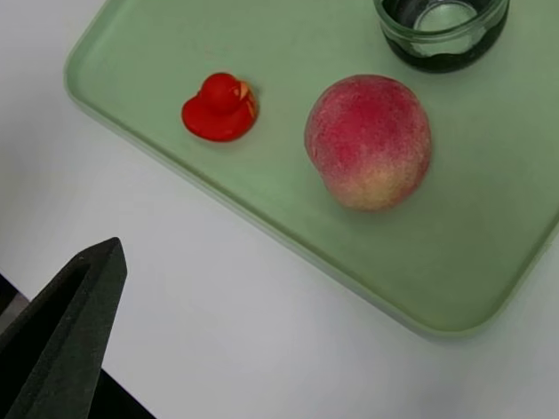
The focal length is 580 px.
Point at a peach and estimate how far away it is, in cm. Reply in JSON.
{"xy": [366, 127], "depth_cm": 29.7}
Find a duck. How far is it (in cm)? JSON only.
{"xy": [220, 112], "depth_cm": 37.6}
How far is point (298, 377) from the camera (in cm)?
35.2
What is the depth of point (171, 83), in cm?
43.2
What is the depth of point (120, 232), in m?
0.42
